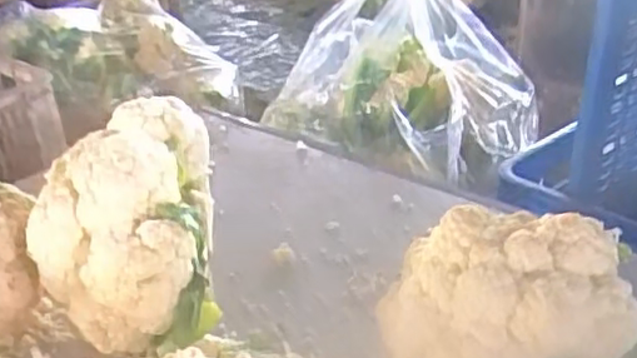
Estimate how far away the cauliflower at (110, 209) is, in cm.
60.0
